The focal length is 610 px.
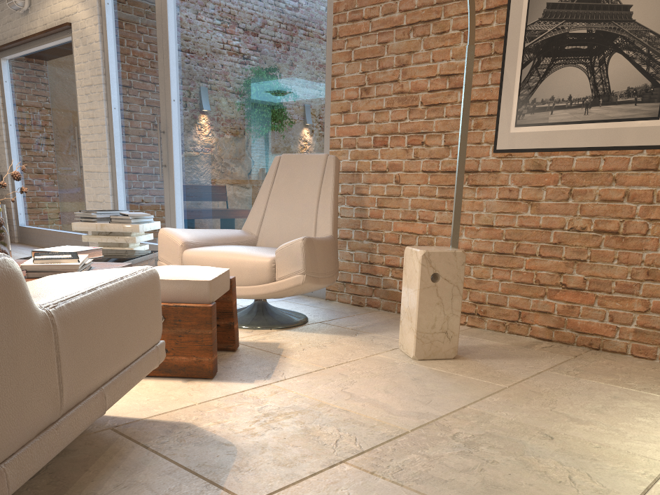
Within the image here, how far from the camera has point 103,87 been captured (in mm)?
6302

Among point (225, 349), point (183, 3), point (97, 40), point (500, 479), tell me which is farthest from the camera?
point (97, 40)

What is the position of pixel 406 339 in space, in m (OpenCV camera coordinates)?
(0.38, 0.44, 2.95)

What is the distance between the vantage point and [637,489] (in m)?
1.59

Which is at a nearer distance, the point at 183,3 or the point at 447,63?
the point at 447,63

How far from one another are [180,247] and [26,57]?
5.33m

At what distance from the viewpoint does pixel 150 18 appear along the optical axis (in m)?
5.83

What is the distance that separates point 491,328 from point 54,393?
277cm

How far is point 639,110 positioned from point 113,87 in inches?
193

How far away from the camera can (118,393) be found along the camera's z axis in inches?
62.9

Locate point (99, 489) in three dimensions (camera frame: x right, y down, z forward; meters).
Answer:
(-0.60, 0.62, 1.50)

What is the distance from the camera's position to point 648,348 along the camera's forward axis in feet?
9.79

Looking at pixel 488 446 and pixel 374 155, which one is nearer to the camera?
pixel 488 446

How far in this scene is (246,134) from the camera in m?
5.07

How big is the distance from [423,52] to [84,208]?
181 inches

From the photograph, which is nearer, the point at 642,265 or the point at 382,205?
the point at 642,265

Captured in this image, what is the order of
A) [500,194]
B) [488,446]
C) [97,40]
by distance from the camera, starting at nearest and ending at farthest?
[488,446]
[500,194]
[97,40]

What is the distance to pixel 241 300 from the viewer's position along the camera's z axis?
4369 mm

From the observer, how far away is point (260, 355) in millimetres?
2875

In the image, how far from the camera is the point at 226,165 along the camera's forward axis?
17.2ft

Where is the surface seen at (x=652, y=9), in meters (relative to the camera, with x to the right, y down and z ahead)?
(1.43, -1.03, 2.99)

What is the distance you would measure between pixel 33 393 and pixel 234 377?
1383 millimetres

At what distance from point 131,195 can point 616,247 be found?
4693mm
